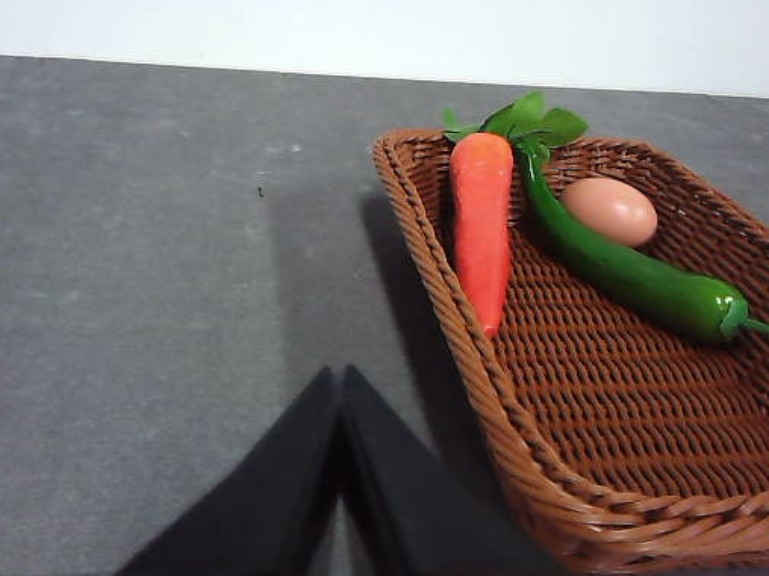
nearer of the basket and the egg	the basket
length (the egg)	5.7 centimeters
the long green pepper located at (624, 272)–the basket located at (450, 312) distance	14.6 centimeters
